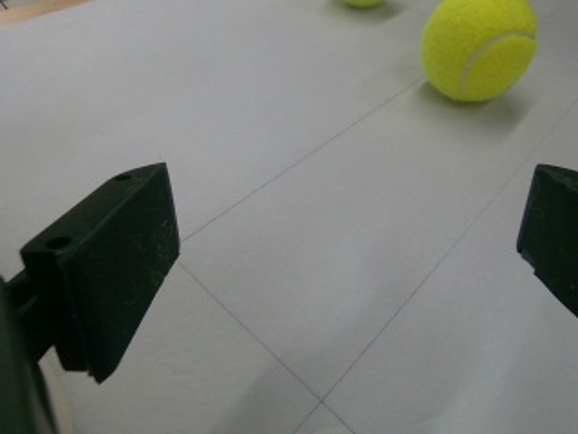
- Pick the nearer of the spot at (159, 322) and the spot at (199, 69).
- The spot at (159, 322).
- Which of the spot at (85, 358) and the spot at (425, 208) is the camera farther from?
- The spot at (425, 208).
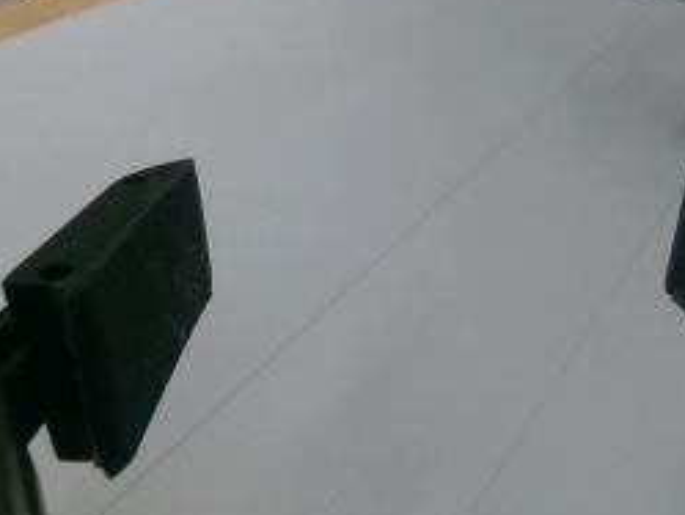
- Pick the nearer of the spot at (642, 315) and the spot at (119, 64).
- The spot at (642, 315).
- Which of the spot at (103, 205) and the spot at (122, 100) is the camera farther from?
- The spot at (122, 100).
